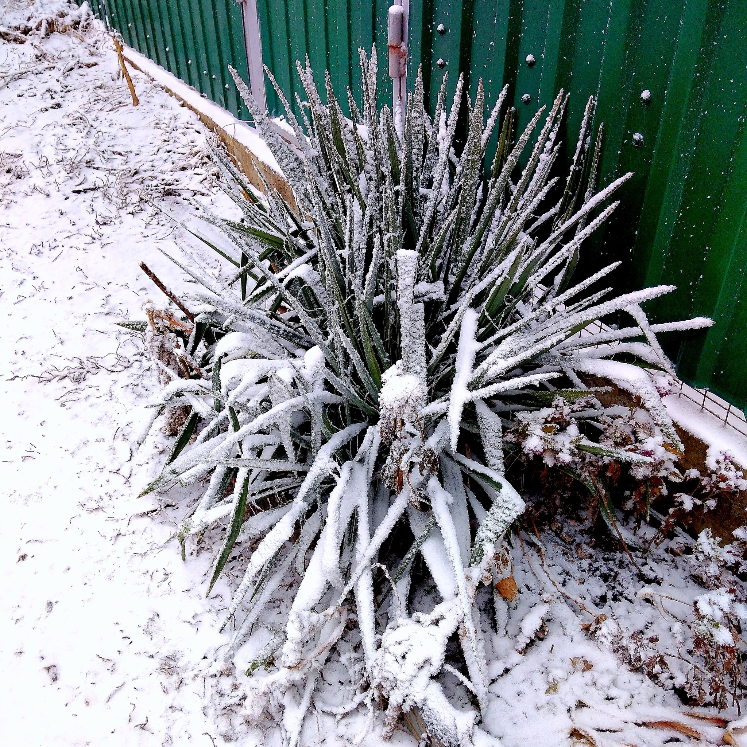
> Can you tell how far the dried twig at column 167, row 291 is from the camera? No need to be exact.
193cm.
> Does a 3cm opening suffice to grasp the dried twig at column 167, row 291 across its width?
Yes.
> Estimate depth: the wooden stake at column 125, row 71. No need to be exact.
373cm.
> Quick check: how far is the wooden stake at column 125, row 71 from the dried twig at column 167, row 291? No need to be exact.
223cm.
